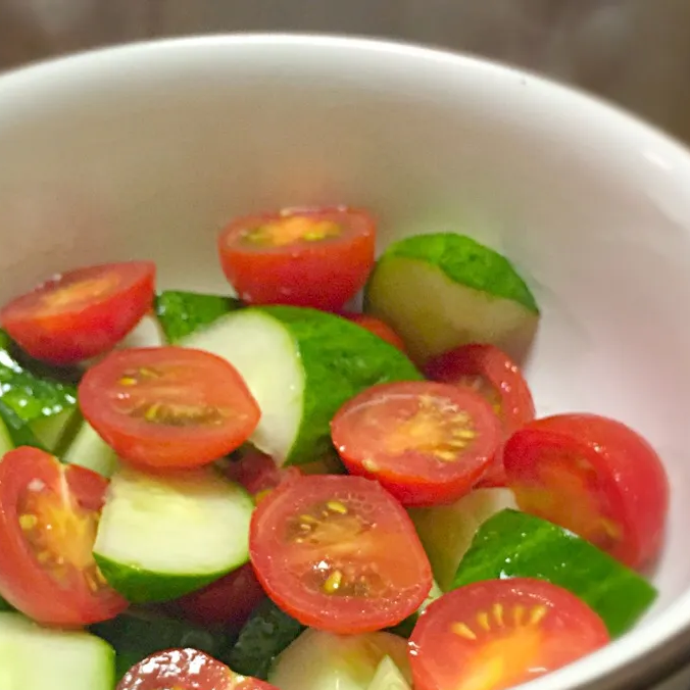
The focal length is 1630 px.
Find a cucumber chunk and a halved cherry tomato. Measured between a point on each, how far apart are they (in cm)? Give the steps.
Cucumber chunk: pixel (300, 372), depth: about 23.8 cm
Halved cherry tomato: pixel (497, 638), depth: about 20.8 cm
Difference in the image plane: about 4.4 cm
Depth difference = 23.8 - 20.8 = 3.0 cm
Distance = sqrt(difference in the image plane^2 + depth difference^2) = sqrt(4.4^2 + 3.0^2) = 5.3 cm
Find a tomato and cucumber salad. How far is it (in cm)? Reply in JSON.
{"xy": [274, 494], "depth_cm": 22.7}
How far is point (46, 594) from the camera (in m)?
0.218
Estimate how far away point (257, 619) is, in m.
0.223
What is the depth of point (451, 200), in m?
0.265
